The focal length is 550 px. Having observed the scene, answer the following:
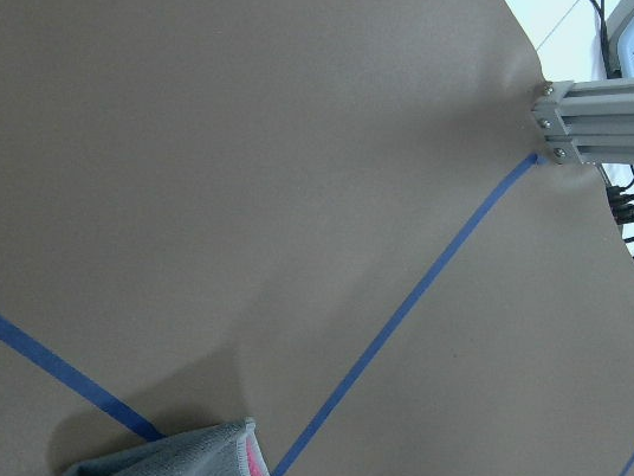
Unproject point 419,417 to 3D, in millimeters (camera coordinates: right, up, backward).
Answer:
(84, -148, -453)

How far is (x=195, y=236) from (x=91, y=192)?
0.214 ft

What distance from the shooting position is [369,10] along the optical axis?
0.372 meters

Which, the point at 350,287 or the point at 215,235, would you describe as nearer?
the point at 215,235

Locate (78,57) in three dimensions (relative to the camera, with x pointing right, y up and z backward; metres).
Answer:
(-0.127, 0.096, -0.291)

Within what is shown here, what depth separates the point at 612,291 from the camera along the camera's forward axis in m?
0.555

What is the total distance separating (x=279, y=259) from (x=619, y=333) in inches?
15.91

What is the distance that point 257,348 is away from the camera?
1.212 feet

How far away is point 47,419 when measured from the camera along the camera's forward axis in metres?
0.311

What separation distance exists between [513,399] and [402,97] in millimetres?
299

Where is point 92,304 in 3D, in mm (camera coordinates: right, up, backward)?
(-129, -39, -314)

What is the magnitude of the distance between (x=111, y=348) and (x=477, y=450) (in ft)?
1.119

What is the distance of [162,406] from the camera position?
34.3cm

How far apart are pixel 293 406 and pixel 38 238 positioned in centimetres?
20.5

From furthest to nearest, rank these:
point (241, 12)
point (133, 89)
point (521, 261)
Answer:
point (521, 261)
point (241, 12)
point (133, 89)

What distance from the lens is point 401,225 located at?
1.356ft

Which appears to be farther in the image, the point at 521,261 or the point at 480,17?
the point at 521,261

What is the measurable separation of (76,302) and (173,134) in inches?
4.38

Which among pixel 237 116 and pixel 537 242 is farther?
pixel 537 242

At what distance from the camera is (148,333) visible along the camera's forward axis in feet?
1.089

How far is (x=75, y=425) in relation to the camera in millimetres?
319

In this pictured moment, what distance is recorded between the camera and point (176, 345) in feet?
1.121

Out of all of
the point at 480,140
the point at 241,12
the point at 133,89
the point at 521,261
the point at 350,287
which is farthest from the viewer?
the point at 521,261
